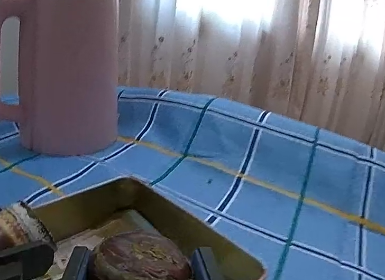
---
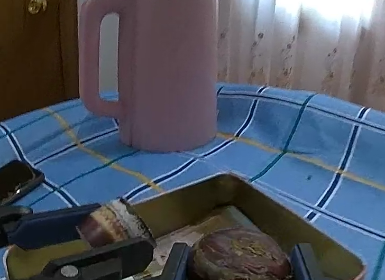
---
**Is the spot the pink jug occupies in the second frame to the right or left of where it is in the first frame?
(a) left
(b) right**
b

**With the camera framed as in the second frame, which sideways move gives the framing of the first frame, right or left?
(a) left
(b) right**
b

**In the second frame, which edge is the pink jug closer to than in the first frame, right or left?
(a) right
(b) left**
a

